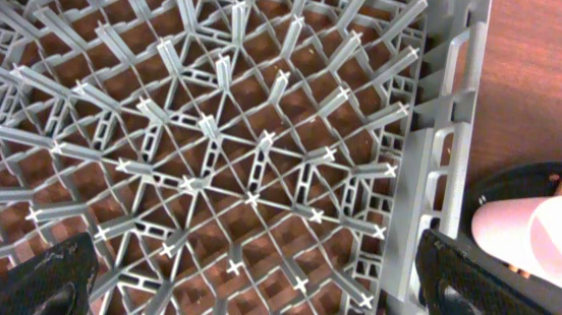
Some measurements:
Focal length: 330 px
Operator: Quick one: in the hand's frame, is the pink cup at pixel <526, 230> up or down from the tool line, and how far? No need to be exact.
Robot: down by 0.13 meters
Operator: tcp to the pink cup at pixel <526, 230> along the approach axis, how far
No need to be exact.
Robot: 0.14 meters
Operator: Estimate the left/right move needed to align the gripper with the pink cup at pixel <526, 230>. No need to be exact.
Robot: right by 0.23 meters
